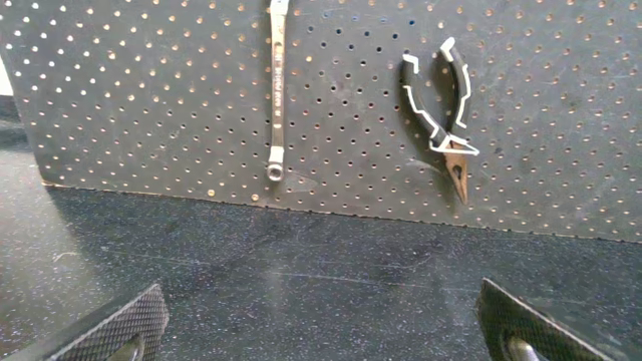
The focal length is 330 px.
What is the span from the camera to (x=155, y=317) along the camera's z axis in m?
0.096

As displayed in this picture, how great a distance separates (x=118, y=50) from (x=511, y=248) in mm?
458

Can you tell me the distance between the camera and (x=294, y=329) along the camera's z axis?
0.837 ft

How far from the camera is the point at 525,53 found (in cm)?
29.2

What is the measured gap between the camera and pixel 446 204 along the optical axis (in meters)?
0.370

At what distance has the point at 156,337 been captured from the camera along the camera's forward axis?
3.77 inches

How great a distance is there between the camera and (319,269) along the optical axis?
0.310 meters

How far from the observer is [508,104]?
31.4cm

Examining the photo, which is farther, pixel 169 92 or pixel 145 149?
pixel 145 149

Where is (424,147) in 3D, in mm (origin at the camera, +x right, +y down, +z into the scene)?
(116, -35, 341)

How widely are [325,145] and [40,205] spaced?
1.069 feet

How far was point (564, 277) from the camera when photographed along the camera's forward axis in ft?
1.064

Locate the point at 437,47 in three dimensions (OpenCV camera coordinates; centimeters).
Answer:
(11.3, -12.2, 29.6)

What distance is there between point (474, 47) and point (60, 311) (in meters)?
0.412

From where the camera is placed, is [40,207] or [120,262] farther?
[40,207]

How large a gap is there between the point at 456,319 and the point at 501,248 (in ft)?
0.418

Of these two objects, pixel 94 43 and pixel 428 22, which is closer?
pixel 428 22
